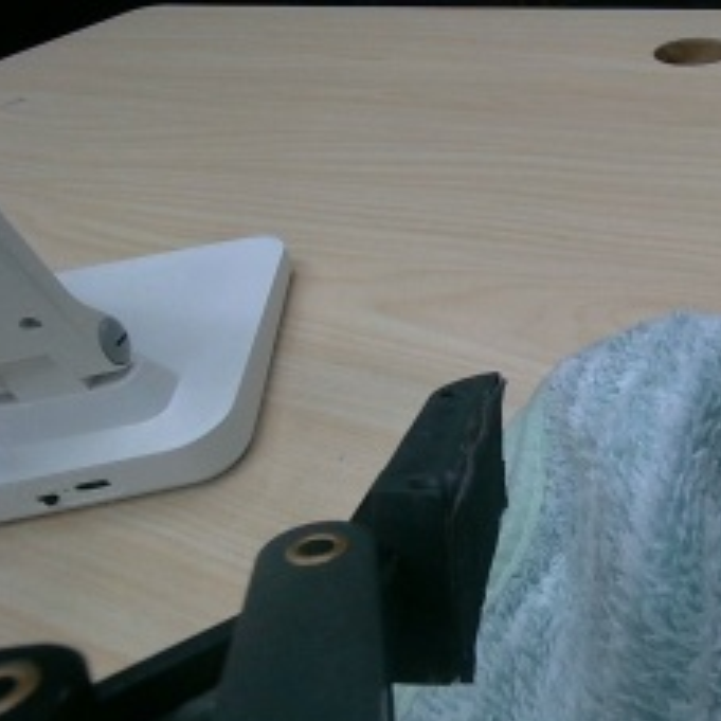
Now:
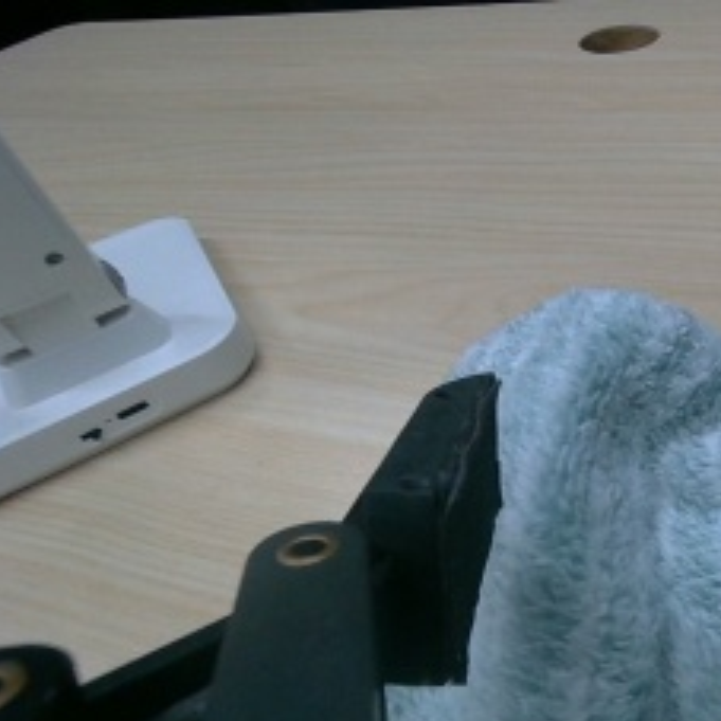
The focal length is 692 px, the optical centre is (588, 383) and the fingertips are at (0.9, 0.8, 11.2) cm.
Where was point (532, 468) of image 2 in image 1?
[649, 494]
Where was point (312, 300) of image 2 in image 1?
[390, 297]
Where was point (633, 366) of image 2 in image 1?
out of view
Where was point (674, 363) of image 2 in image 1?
out of view
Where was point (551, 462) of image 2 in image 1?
[668, 488]
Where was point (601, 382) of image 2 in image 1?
[714, 410]
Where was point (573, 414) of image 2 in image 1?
[688, 442]
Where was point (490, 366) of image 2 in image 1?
[589, 382]
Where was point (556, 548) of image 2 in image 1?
[675, 576]
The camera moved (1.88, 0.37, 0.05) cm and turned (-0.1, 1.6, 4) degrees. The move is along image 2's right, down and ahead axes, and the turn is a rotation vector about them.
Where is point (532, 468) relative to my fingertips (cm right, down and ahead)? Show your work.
In image 1: (649, 494)
Lens distortion: small
Corrected for the turn = (649, 494) rotated by (0.1, -1.6, -4) degrees = (637, 489)
Shift in x = 637 − 532 = 105 px
Pixels from centre = 637 − 588 = 49 px
Depth = (focal length × move right − pixels from centre × move ahead) ÷ shift = (692 × 1.88 − 49 × 0.05) ÷ 105 = (1300.96 − 2.45) ÷ 105 = 1298.51 ÷ 105 = 12.4 cm
Right of the camera = (x − centre x) × depth ÷ focal length = (532 − 588) × 12.4 ÷ 692 = -1.0 cm
Down from the camera = (y − centre y) × depth ÷ focal length = (468 − 383) × 12.4 ÷ 692 = 1.5 cm
Offset = (right, down, depth) − fingertips = (-1.0, 1.5, 12.4) − (0.9, 0.8, 11.2) = (-1.9, 0.7, 1.2) cm
Between the fingers? maybe
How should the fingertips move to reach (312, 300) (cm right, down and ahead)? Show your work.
In image 1: (390, 297)
Lens distortion: small
Corrected for the turn = (390, 297) rotated by (0.1, -1.6, -4) degrees = (363, 310)
Shift in x = 363 − 312 = 51 px
Pixels from centre = 363 − 588 = -225 px
Depth = (focal length × move right − pixels from centre × move ahead) ÷ shift = (692 × 1.88 − (-225) × 0.05) ÷ 51 = (1300.96 − (-11.25)) ÷ 51 = 1312.21 ÷ 51 = 25.7 cm
Right of the camera = (x − centre x) × depth ÷ focal length = (312 − 588) × 25.7 ÷ 692 = -10.3 cm
Down from the camera = (y − centre y) × depth ÷ focal length = (300 − 383) × 25.7 ÷ 692 = -3.1 cm
Offset = (right, down, depth) − fingertips = (-10.3, -3.1, 25.7) − (0.9, 0.8, 11.2) = (-11.2, -3.9, 14.5) cm
Between the fingers? no
